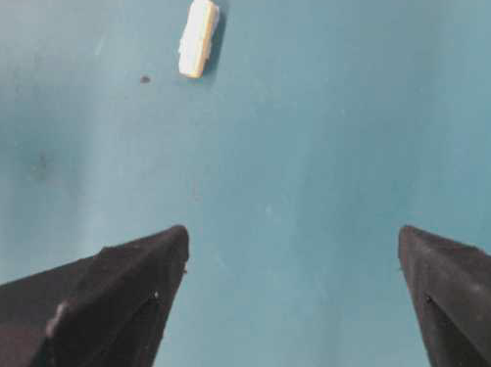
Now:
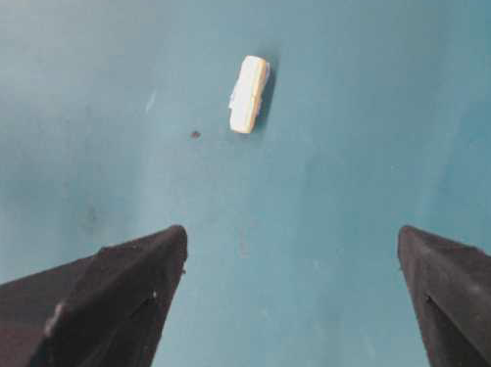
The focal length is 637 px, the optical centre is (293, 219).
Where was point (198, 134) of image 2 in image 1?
[148, 79]
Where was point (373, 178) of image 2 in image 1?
[325, 122]
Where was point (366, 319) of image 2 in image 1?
[319, 265]
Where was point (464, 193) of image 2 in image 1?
[415, 136]
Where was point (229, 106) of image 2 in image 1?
[178, 50]
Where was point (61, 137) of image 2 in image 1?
[10, 84]
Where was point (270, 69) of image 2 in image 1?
[221, 13]
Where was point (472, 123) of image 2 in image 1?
[424, 66]
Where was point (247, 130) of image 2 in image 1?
[196, 75]
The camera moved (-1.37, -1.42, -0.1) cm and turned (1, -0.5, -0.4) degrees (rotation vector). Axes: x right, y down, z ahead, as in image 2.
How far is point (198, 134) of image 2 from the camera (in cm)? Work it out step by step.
Match in image 1: (148, 79)
Lens distortion: small
With the camera's turn undone = (148, 79) rotated by (-1, 0.5, 0.4) degrees = (155, 90)
Parallax in y = 90 − 134 = -44 px
Pixels from centre = 90 − 219 = -129 px
Depth = (focal length × move down − pixels from centre × move ahead) ÷ parallax = (637 × (-1.42) − (-129) × (-0.1)) ÷ (-44) = (-904.54 − 12.9) ÷ (-44) = -917.44 ÷ (-44) = 20.9 cm
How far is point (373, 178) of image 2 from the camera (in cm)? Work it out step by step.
Match in image 1: (325, 122)
Lens distortion: small
With the camera's turn undone = (325, 122) rotated by (-1, 0.5, 0.4) degrees = (331, 134)
Parallax in y = 134 − 178 = -44 px
Pixels from centre = 134 − 219 = -85 px
Depth = (focal length × move down − pixels from centre × move ahead) ÷ parallax = (637 × (-1.42) − (-85) × (-0.1)) ÷ (-44) = (-904.54 − 8.5) ÷ (-44) = -913.04 ÷ (-44) = 20.8 cm
